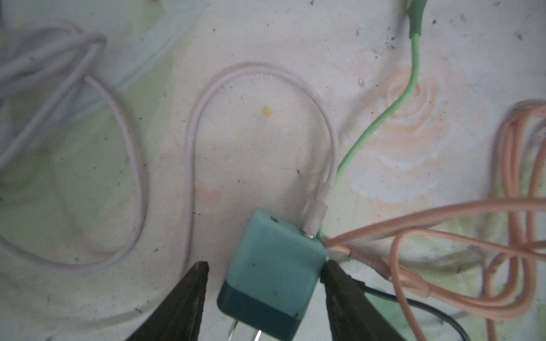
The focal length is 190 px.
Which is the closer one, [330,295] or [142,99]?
[330,295]

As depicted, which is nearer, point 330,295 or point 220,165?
point 330,295

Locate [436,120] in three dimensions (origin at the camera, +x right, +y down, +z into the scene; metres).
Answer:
(0.108, -0.025, 0.121)

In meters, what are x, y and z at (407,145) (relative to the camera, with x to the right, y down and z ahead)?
(0.089, -0.011, 0.120)

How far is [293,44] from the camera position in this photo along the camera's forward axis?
0.12m

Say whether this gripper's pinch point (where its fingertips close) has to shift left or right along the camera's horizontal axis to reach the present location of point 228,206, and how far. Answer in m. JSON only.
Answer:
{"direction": "left", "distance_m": 0.022}

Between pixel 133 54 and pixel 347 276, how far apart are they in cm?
15.8

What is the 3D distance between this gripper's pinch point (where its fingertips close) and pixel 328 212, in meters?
0.05

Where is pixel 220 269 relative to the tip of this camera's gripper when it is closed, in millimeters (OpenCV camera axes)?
(-26, 8, 19)

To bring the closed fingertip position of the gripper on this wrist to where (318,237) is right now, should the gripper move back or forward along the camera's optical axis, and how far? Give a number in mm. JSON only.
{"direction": "forward", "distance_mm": 22}

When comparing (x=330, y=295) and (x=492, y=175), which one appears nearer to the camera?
(x=330, y=295)

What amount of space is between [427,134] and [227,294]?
145 millimetres

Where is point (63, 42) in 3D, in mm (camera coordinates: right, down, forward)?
(-114, -64, 107)

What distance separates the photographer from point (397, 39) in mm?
121

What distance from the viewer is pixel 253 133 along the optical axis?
11.5 centimetres

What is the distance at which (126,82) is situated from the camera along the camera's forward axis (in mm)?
112

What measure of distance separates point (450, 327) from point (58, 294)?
23.5 cm

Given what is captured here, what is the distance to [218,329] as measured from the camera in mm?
113

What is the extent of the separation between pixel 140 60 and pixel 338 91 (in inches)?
4.71

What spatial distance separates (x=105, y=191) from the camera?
0.363 ft

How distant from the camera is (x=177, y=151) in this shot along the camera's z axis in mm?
113

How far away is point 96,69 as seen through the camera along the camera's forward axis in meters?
0.11

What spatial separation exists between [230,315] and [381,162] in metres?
0.12

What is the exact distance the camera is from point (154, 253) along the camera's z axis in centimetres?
11.2

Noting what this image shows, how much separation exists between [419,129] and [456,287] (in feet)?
0.31
